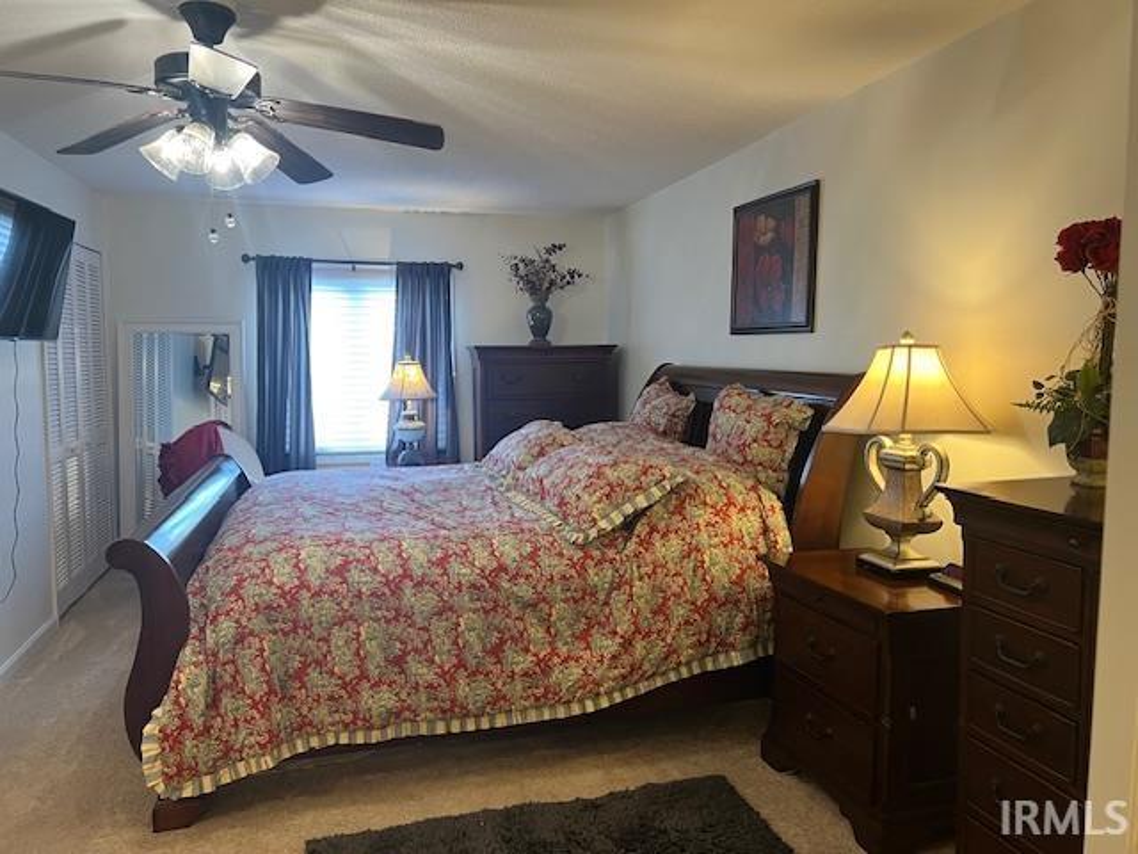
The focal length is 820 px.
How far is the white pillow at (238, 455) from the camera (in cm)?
479.7
